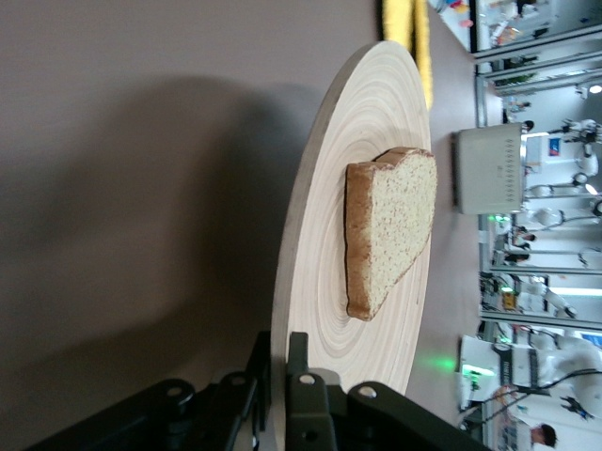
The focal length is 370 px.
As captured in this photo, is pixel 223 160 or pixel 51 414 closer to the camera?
pixel 51 414

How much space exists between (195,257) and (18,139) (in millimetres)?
101

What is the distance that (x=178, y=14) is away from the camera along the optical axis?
0.203m

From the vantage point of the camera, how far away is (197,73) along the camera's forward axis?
215 millimetres

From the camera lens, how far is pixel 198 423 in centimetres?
9.0

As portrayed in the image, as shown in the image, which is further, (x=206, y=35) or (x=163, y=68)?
(x=206, y=35)

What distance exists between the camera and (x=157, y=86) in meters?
0.192

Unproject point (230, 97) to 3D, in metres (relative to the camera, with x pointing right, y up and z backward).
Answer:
(-0.048, 0.088, -0.240)

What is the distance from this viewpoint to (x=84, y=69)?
0.159 metres

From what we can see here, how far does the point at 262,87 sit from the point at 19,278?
7.82 inches

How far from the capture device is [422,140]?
32.8 cm

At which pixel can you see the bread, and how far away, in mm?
(390,226), 269 mm

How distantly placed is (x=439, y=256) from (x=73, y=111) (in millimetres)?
834

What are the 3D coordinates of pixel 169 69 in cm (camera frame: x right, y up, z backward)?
(-7.3, 8.7, -19.8)

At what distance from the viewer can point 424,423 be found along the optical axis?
96 millimetres

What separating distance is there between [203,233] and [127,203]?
0.052 metres

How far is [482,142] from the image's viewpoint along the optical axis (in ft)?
3.248
